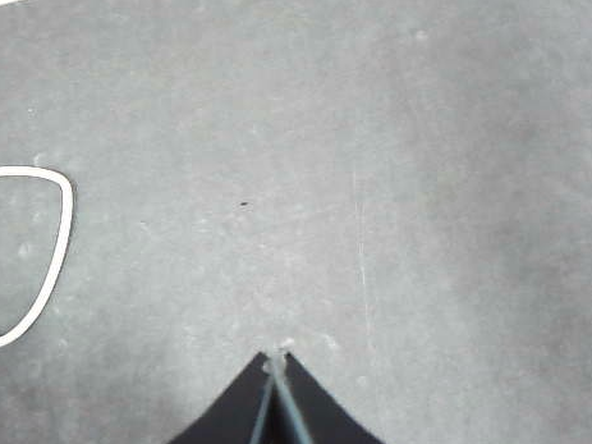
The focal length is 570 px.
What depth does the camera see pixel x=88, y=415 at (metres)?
0.414m
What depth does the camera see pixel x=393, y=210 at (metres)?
0.457m
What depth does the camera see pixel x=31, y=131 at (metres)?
0.521m
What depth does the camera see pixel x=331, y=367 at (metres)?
0.412m
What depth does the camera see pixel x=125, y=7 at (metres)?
0.569m
